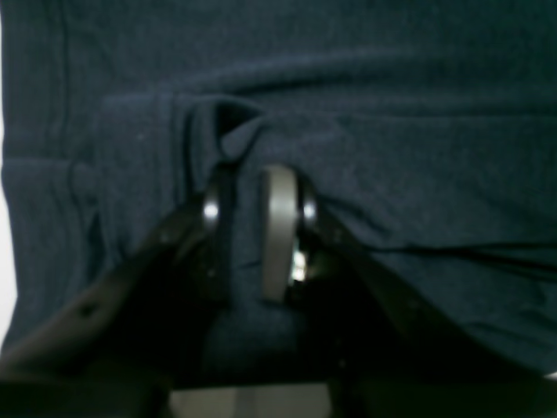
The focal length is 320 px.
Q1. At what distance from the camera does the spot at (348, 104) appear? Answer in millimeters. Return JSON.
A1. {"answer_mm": 126}

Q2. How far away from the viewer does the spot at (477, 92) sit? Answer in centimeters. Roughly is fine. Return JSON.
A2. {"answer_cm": 13}

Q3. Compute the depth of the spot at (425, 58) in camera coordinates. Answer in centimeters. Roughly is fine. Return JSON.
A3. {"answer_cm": 13}

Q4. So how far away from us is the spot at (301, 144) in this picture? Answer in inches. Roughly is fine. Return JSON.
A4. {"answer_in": 5}

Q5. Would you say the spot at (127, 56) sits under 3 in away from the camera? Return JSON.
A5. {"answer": false}

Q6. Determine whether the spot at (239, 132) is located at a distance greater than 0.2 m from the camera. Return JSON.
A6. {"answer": false}

